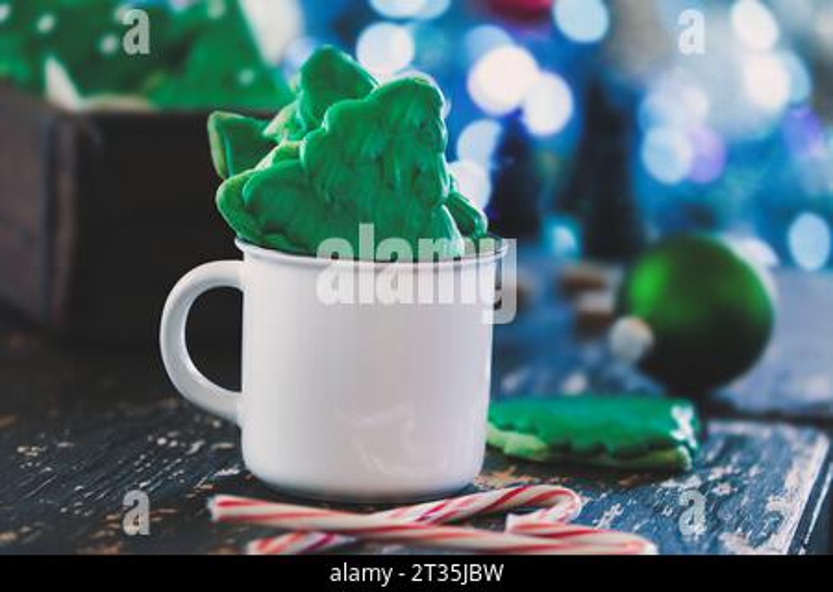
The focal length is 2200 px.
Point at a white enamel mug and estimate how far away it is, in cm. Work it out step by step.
Pixel: (348, 376)
Edges: (163, 324), (485, 413)
Size in pixels = √((485 − 163)² + (413 − 324)²) = 334 px
True size ≈ 11.0 cm
Depth = focal length × true size / size in pixels = 2200 × 11.0 / 334 = 72.5 cm
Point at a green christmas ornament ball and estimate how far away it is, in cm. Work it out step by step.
Pixel: (693, 313)
Edges: (611, 341), (772, 289)
Size in pixels = √((772 − 611)² + (341 − 289)²) = 169 px
True size ≈ 7.3 cm
Depth = focal length × true size / size in pixels = 2200 × 7.3 / 169 = 95.0 cm
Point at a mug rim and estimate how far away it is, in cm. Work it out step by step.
Pixel: (371, 263)
Edges: (237, 248), (502, 258)
Size in pixels = √((502 − 237)² + (258 − 248)²) = 265 px
True size ≈ 8.6 cm
Depth = focal length × true size / size in pixels = 2200 × 8.6 / 265 = 71.4 cm
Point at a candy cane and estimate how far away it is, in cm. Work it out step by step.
Pixel: (417, 530)
Edges: (210, 507), (650, 552)
Size in pixels = √((650 − 210)² + (552 − 507)²) = 442 px
True size ≈ 13.9 cm
Depth = focal length × true size / size in pixels = 2200 × 13.9 / 442 = 69.2 cm
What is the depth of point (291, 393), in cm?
72.7
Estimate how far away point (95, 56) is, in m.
1.019
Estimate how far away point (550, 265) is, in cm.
126.2
